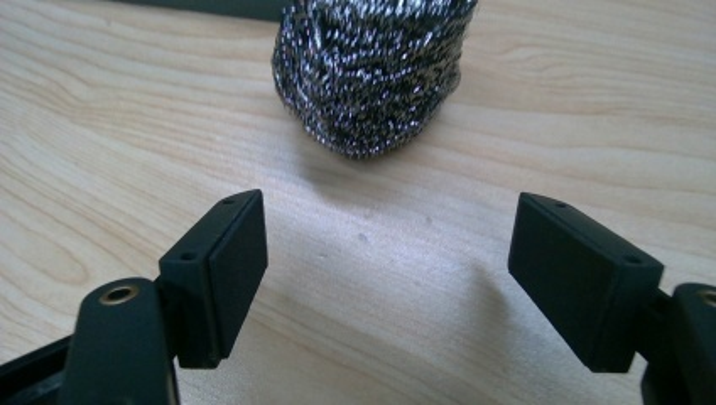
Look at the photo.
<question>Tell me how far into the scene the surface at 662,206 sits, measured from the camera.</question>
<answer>It's about 12.4 cm away.</answer>
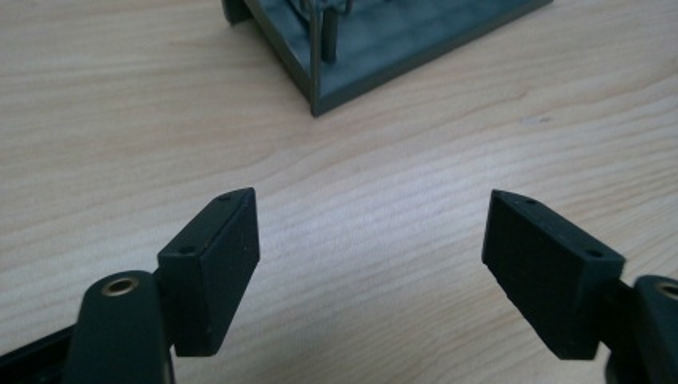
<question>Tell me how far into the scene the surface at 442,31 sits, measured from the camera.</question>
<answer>It's about 21.4 cm away.</answer>
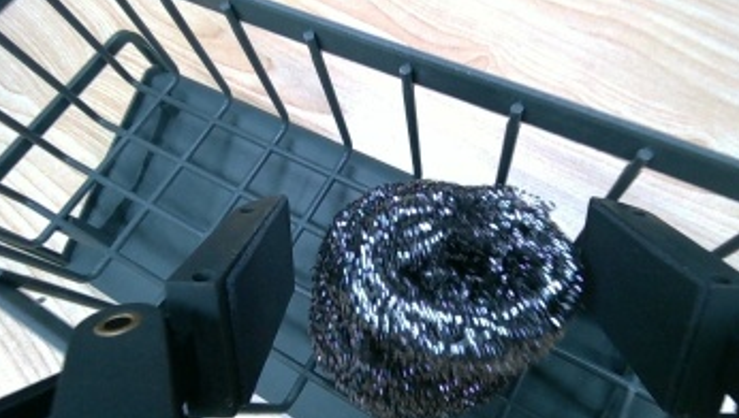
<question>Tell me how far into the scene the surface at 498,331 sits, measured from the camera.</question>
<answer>It's about 8.1 cm away.</answer>
